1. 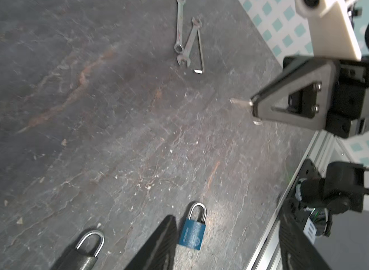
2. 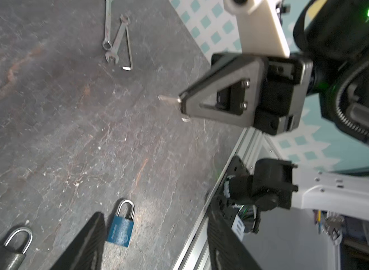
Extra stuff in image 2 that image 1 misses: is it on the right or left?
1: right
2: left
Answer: 1
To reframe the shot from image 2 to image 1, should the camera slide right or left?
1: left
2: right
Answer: 1
